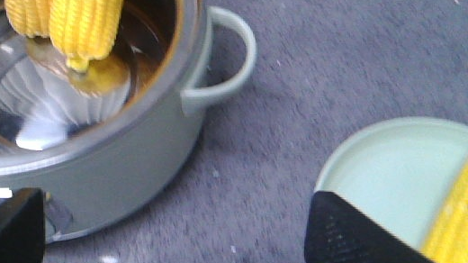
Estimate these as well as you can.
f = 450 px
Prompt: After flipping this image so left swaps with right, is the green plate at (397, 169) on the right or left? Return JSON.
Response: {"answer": "left"}

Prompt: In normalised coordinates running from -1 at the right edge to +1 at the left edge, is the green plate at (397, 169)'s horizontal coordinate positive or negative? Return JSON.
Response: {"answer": "negative"}

